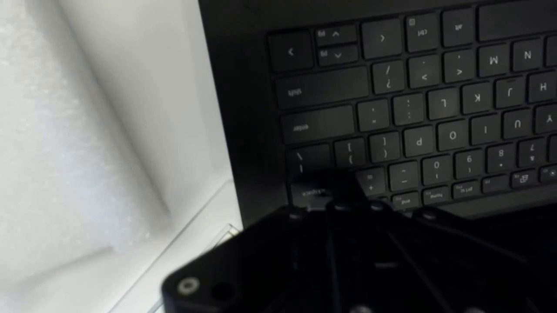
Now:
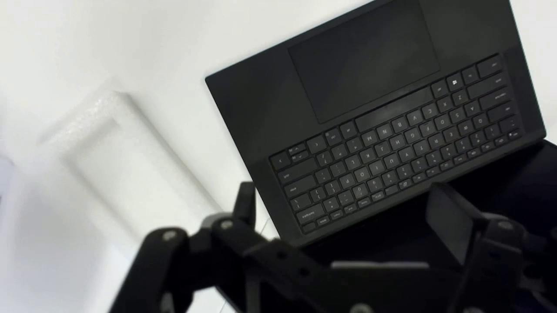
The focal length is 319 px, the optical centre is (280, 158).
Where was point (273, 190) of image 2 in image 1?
[258, 118]
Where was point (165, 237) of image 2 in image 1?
on the gripper
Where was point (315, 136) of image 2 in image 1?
[384, 17]
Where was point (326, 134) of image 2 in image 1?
[410, 20]
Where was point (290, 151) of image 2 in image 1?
[318, 35]
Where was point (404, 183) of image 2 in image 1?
[524, 177]
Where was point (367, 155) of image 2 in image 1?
[476, 98]
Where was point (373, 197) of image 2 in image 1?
[457, 190]
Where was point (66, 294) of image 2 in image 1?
out of view
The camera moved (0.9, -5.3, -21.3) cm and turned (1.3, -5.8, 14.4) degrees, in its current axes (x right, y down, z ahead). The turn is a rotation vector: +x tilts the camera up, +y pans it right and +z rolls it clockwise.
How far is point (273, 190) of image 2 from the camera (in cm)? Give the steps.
Match in image 1: (258, 118)
Lens distortion: small
Corrected for the turn = (258, 118) rotated by (-1.3, 5.8, -14.4) degrees = (282, 128)
Disparity in y = 128 − 190 = -62 px
Pixels from centre = 128 − 158 = -30 px
Depth = (focal length × move down − pixels from centre × move ahead) ÷ disparity = (319 × (-5.3) − (-30) × (-21.3)) ÷ (-62) = (-1690.7 − 639) ÷ (-62) = -2329.7 ÷ (-62) = 37.6 cm
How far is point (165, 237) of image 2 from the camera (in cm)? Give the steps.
Match in image 1: it moves with the camera, so can't triangulate
Estimated depth ≈ 10.5 cm
